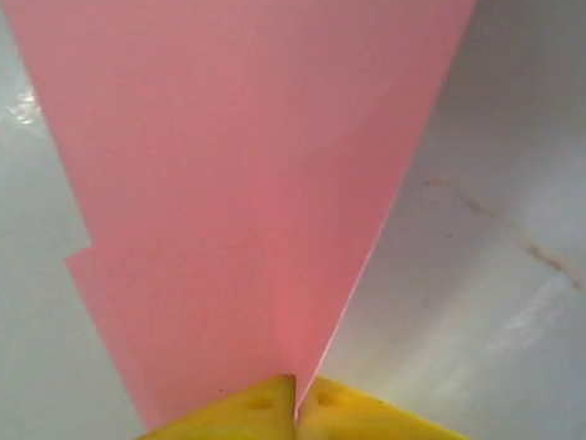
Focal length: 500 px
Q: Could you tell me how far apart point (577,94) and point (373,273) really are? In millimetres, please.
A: 56 mm.
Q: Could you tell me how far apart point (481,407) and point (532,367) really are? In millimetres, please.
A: 13 mm.
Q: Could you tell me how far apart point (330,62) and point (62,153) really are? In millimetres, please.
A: 57 mm.
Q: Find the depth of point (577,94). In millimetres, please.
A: 101 mm.
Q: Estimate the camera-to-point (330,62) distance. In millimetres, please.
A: 100 mm.
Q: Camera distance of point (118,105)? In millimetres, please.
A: 99 mm.
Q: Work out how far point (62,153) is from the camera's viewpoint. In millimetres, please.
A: 99 mm.
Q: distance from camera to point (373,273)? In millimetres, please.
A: 99 mm.
